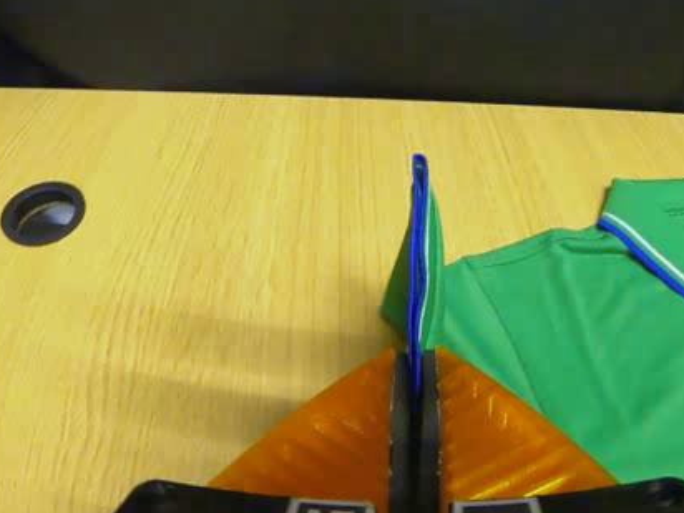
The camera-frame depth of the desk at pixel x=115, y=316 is 9.2 inches.
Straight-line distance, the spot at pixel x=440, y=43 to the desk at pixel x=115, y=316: 11.3 inches.
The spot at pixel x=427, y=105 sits 14.3 inches from the camera.
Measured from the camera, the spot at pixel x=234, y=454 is 7.6 inches away.
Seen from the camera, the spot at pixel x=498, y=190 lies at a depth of 11.9 inches.
